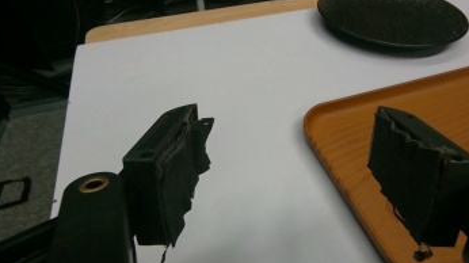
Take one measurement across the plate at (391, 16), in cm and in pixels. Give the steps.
True size ≈ 20.4 cm
Edge pixels: (317, 2), (466, 34)
Apparent size = √((466 - 317)² + (34 - 2)²) = 152 px
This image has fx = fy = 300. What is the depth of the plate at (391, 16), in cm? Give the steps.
Distance from the camera = focal length · true size / apparent size = 300 · 20.4 / 152 = 40.3 cm
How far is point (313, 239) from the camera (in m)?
0.206
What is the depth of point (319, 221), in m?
0.216
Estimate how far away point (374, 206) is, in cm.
22.0
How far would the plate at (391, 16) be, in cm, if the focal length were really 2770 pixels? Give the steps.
Distance from the camera = focal length · true size / apparent size = 2770 · 20.4 / 152 = 371.8 cm
